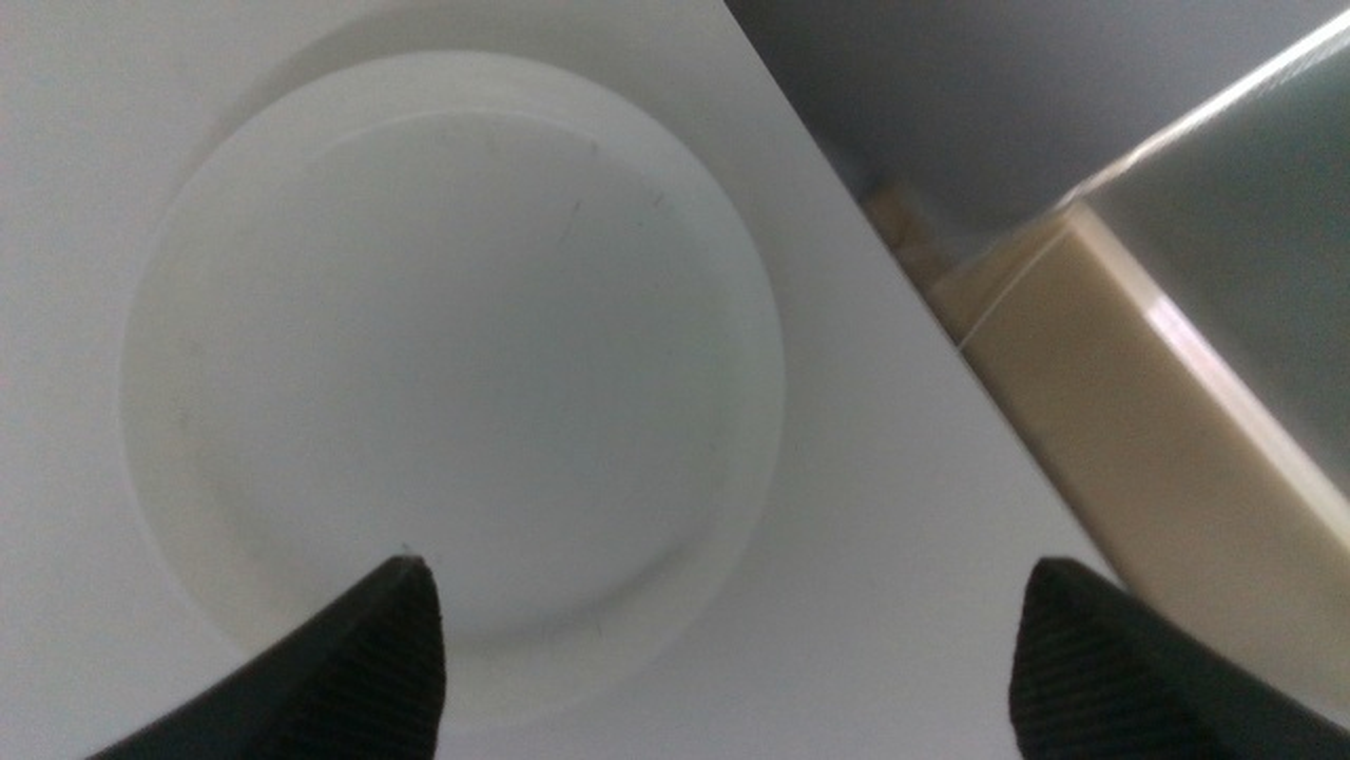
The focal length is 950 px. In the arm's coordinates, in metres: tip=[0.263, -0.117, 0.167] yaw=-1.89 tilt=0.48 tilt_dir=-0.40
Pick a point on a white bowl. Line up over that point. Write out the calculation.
White bowl: pixel (456, 370)
Where the gripper would land: (675, 564)
Gap right in the picture ≈ -0.062 m
Gap up in the picture ≈ 0.055 m
Picture right, in the arm's axes = (cos(yaw), sin(yaw)) = (cos(-1.89), sin(-1.89)) = (-0.314, -0.949)
Picture up, in the arm's axes = (-sin(yaw), cos(yaw)) = (0.949, -0.314)
Move = gap right × picture right + gap up × picture up = -0.062 × (-0.314, -0.949) + 0.055 × (0.949, -0.314) = (0.072, 0.042) m
New position = tip + move = (0.263, -0.117) + (0.072, 0.042) = (0.335, -0.075) m
Length of the move = √(0.072² + 0.042²) = 0.083 m
Lined up already (within 0.02 m)? 0.083 ≥ 0.02, so no
